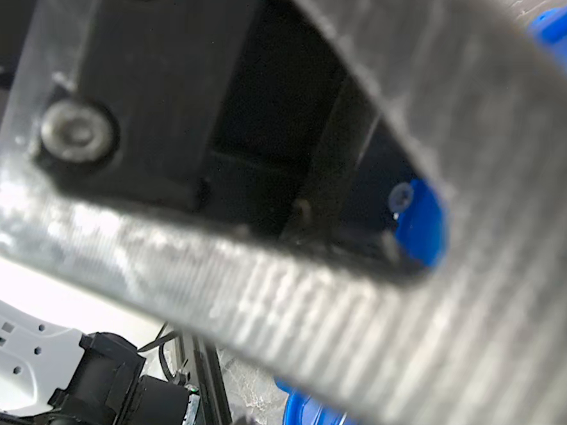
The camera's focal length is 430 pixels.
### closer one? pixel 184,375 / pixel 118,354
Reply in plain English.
Pretty sure it's pixel 118,354.

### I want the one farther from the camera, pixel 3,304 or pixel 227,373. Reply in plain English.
Looks like pixel 227,373.

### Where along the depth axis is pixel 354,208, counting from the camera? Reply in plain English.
3.2 inches from the camera.

